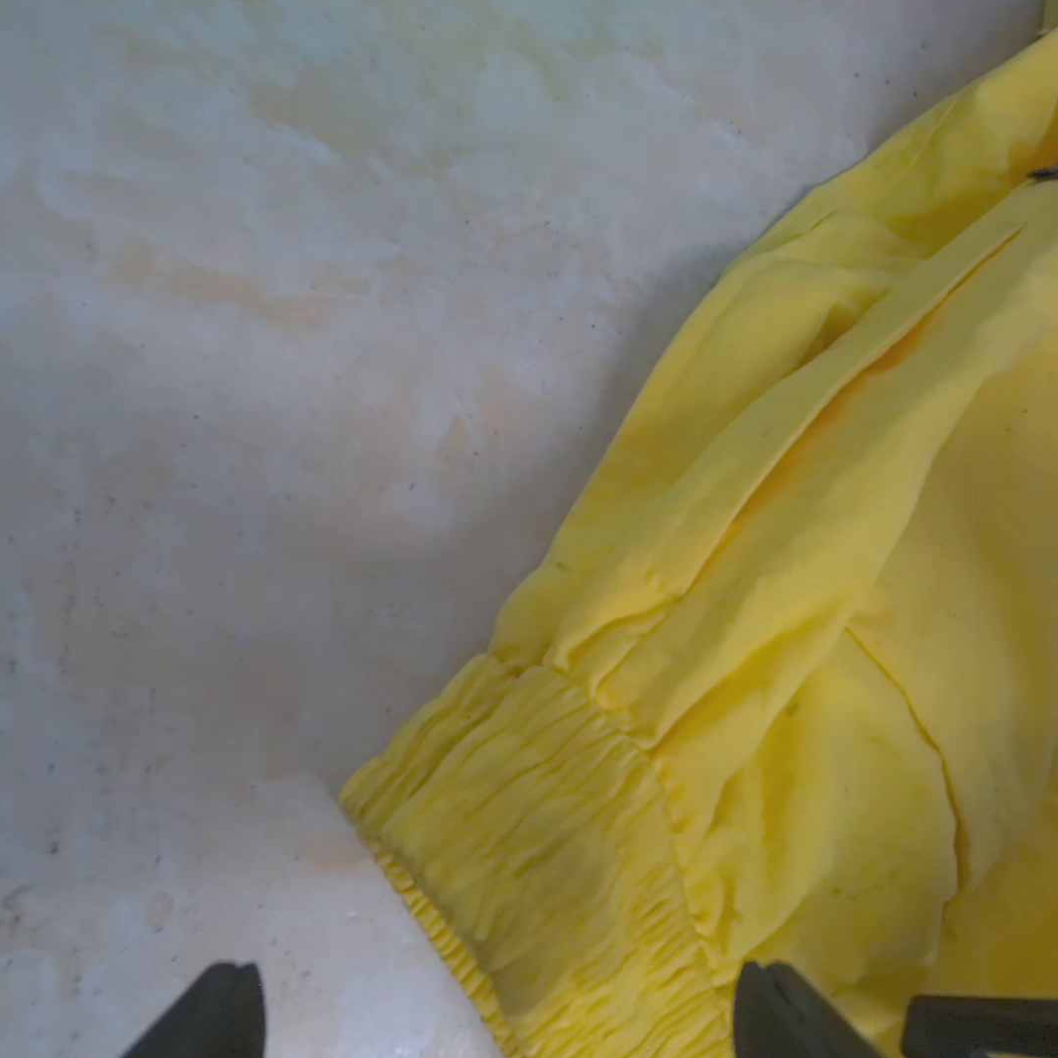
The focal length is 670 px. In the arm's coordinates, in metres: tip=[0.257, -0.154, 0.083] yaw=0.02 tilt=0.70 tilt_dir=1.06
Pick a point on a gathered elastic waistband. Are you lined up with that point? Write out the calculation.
Gathered elastic waistband: pixel (535, 850)
Spot straight below the gripper: (355, 848)
Gap right in the image ≈ 0.030 m
Gap up in the image ≈ 0.003 m
Image right, in the arm's axes = (cos(yaw), sin(yaw)) = (cos(0.02), sin(0.02)) = (1.000, 0.020)
Image up, in the arm's axes = (-sin(yaw), cos(yaw)) = (-0.020, 1.000)
Move = gap right × image right + gap up × image up = 0.030 × (1.000, 0.020) + 0.003 × (-0.020, 1.000) = (0.030, 0.004) m
New position = tip + move = (0.257, -0.154) + (0.030, 0.004) = (0.287, -0.150) m
Length of the move = √(0.030² + 0.004²) = 0.030 m
Lined up (within 0.02 m)? 0.030 ≥ 0.02, so no
